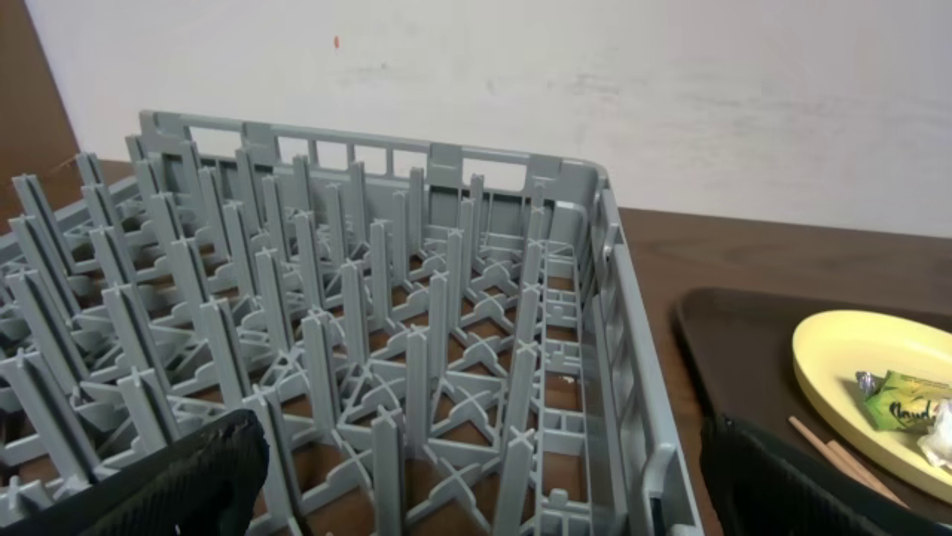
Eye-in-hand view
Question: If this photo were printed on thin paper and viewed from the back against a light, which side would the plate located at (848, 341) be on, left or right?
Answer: Left.

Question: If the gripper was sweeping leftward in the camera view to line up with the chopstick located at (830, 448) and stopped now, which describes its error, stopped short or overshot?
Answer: Overshot.

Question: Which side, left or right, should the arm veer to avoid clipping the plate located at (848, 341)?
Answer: Left.

